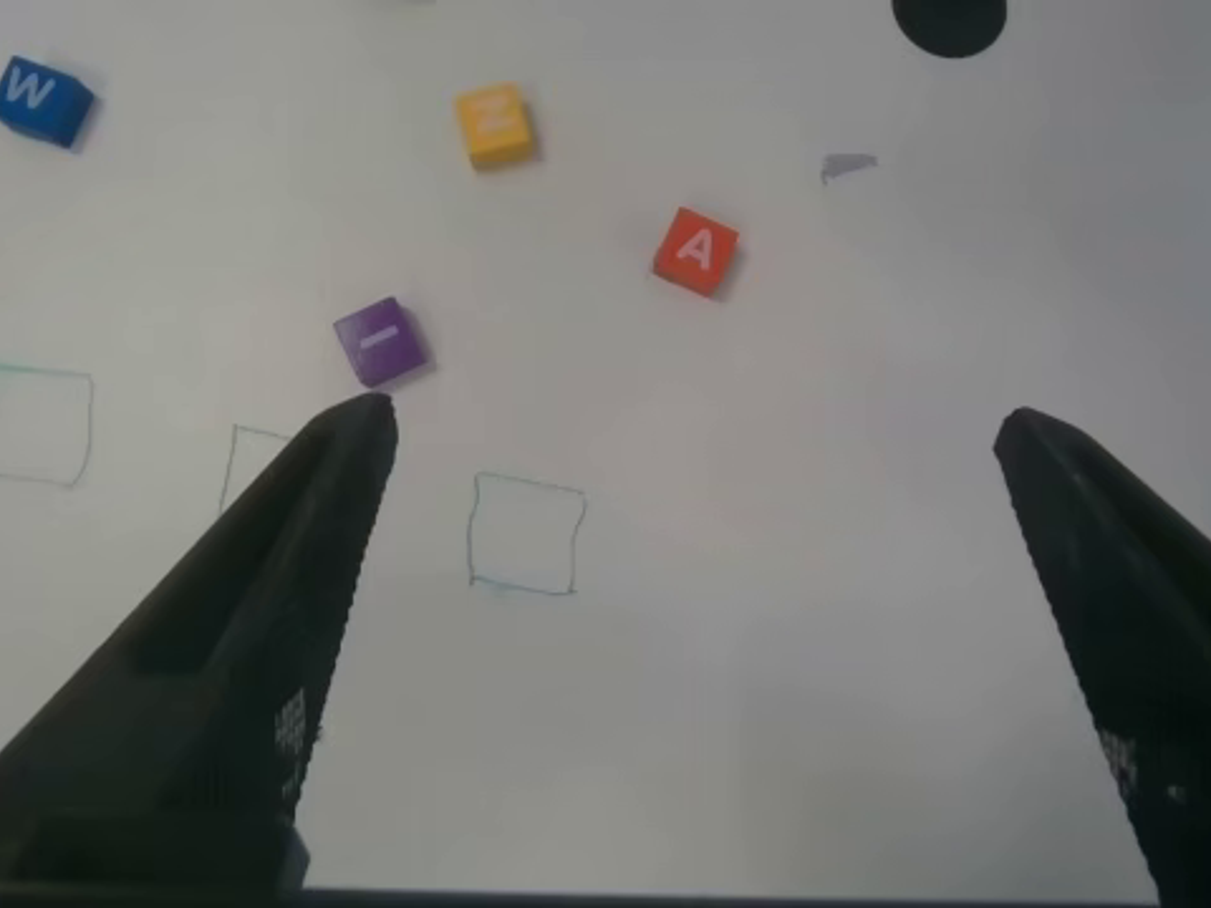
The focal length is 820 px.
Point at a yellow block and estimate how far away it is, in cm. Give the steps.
Pixel: (495, 124)
Edges: (486, 90), (505, 163)
Apparent size = √((505 − 486)² + (163 − 90)²) = 75 px
Real size ≈ 3.4 cm
Depth = focal length × real size ÷ apparent size = 820 × 3.4 ÷ 75 = 37.2 cm
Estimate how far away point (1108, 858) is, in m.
0.364
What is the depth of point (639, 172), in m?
0.390
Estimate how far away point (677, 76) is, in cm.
39.7
